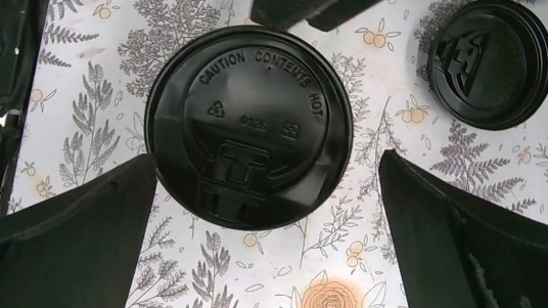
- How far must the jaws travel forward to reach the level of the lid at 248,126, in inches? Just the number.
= 0.8
